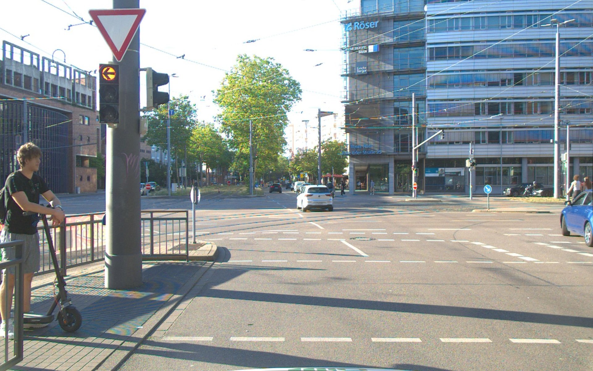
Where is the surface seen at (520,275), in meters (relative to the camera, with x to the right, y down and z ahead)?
(3.80, 1.53, 8.63)

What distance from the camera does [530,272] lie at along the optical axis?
8.97m

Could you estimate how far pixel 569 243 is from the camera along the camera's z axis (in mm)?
13414

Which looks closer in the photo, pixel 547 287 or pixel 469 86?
pixel 547 287

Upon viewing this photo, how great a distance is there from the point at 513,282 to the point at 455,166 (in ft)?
185

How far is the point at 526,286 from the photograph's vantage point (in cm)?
778

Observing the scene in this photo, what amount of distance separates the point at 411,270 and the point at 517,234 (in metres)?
8.14

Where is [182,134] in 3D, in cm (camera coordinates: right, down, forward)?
(-1689, -649, 7097)

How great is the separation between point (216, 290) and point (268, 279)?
108 cm

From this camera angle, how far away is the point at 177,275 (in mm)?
8418

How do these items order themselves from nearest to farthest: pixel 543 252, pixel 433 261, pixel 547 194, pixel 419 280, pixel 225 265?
1. pixel 419 280
2. pixel 225 265
3. pixel 433 261
4. pixel 543 252
5. pixel 547 194

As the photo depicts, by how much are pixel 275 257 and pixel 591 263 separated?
6414 mm

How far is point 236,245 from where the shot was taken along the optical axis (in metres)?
12.6

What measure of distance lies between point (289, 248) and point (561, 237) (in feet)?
27.5

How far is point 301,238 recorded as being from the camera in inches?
561

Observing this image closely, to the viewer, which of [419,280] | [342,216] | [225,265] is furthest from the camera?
[342,216]

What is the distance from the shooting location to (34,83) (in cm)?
7333

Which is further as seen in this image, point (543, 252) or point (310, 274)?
point (543, 252)

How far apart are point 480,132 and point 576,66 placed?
13243mm

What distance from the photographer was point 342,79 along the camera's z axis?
210 feet

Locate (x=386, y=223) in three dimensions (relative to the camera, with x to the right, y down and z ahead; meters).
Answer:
(3.27, 1.50, 19.16)

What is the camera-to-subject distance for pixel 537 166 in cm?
6057

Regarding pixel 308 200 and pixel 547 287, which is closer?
pixel 547 287
